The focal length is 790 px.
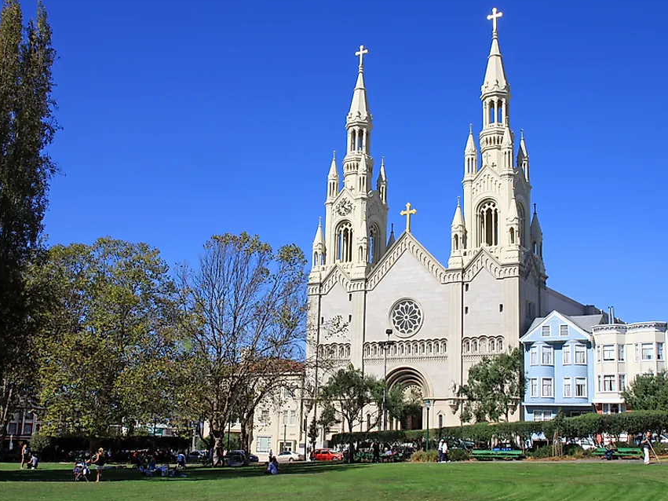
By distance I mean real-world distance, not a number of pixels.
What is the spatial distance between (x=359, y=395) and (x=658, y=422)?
27.3m

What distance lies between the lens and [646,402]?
6042 cm

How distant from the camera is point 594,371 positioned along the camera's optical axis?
69.3 m

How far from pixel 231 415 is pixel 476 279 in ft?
125

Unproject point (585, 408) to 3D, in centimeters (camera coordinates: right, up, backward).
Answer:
(2226, -1397, -6948)

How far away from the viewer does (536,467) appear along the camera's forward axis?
34364 millimetres

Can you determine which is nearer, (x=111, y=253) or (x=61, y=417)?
(x=61, y=417)

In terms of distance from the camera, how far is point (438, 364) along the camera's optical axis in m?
78.1

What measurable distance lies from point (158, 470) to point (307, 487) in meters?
11.5

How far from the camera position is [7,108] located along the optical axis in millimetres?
35790

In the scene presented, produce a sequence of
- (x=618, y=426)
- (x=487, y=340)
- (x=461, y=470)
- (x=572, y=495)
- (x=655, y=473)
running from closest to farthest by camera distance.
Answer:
(x=572, y=495) → (x=655, y=473) → (x=461, y=470) → (x=618, y=426) → (x=487, y=340)

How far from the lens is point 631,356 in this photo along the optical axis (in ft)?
224

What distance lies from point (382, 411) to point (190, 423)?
101 feet

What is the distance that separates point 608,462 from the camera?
3670 centimetres

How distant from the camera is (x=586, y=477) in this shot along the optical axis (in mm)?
27664

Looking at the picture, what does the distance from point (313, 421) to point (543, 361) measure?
851 inches

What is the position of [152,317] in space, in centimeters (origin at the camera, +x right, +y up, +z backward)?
(-1032, -383, -4524)

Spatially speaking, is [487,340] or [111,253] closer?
[111,253]

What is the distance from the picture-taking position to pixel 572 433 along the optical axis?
48.1m

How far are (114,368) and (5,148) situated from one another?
1278 cm

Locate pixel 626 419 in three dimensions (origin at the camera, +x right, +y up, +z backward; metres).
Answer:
(17.74, -10.25, -47.59)

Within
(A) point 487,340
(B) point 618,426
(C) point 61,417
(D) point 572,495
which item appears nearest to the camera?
(D) point 572,495

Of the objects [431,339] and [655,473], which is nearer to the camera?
[655,473]
